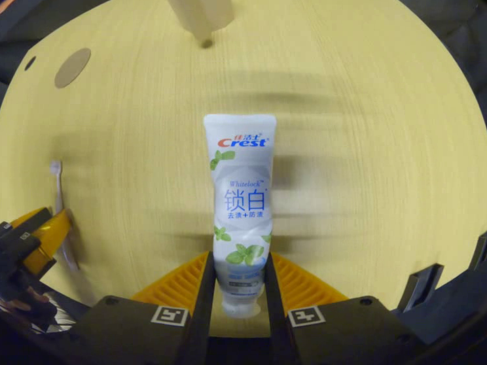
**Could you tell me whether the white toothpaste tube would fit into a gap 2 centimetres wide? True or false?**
false

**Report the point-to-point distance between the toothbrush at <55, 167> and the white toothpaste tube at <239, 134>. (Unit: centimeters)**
24.8

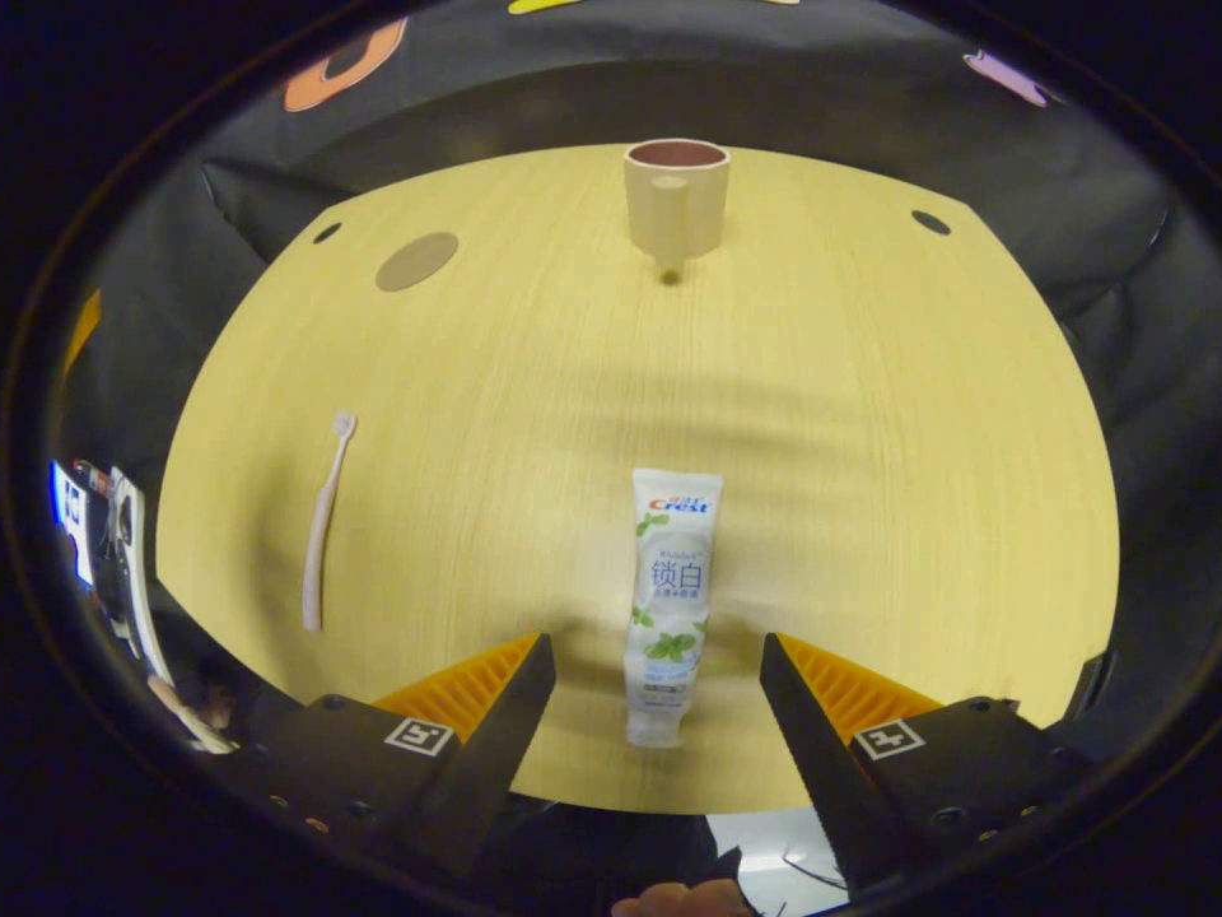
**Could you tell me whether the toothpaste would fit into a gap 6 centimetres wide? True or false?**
true

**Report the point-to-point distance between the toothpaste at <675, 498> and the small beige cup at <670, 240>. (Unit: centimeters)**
18.3

